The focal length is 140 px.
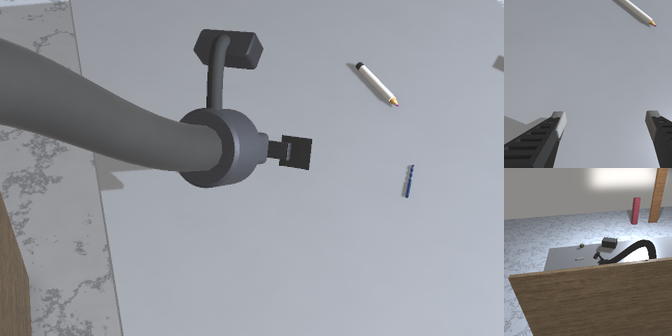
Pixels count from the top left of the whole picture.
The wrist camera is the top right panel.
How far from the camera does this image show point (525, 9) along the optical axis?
0.207m

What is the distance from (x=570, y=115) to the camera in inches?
6.02

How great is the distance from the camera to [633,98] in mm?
175

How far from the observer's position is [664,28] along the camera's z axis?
0.817 ft

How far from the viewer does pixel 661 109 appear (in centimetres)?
17.4

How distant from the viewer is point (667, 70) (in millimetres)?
206

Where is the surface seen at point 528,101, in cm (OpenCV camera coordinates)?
(-5.9, 1.9, 15.3)

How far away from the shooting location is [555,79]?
0.554 feet

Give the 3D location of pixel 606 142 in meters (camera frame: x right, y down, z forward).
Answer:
(0.019, 0.061, 0.146)

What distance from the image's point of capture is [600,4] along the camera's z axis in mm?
243

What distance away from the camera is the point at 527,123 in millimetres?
143

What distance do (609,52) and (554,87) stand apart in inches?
3.55

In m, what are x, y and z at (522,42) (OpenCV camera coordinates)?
(-0.077, -0.048, 0.183)
